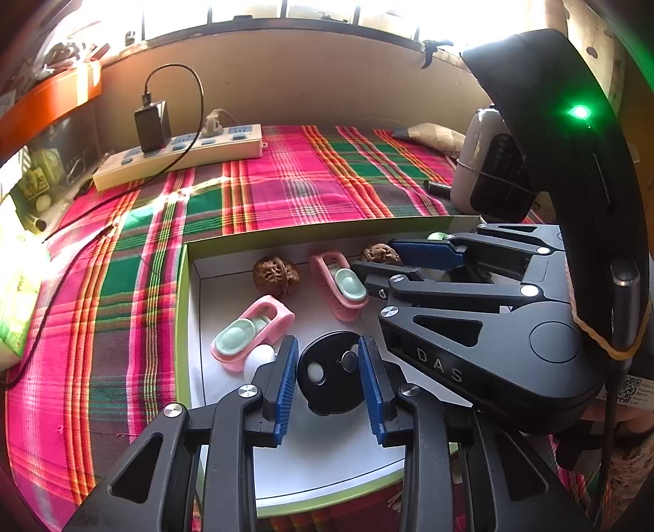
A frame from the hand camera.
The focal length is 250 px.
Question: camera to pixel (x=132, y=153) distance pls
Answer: 25 centimetres

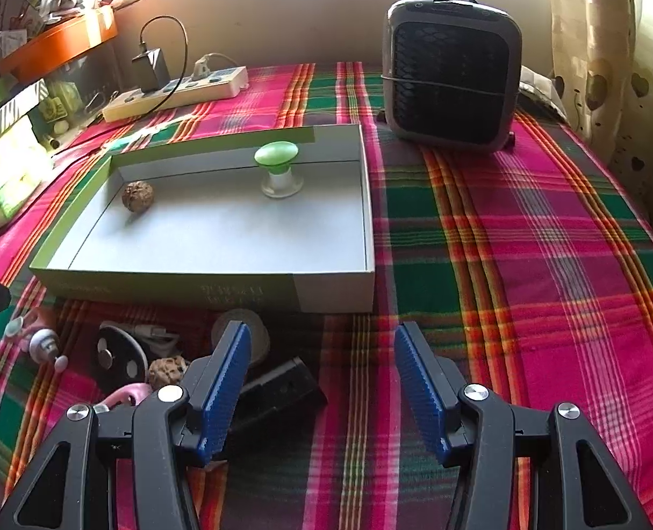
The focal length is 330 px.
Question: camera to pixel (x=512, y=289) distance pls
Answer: 18 centimetres

